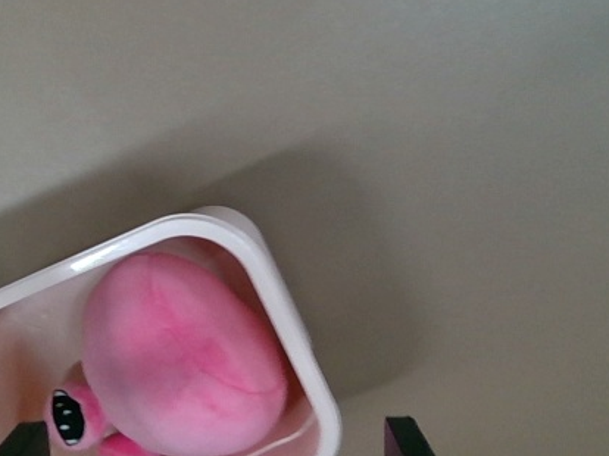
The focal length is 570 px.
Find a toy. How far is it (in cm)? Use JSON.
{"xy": [183, 367], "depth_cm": 41.9}
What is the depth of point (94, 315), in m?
0.448
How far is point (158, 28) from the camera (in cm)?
49.3
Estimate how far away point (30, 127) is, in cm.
53.0
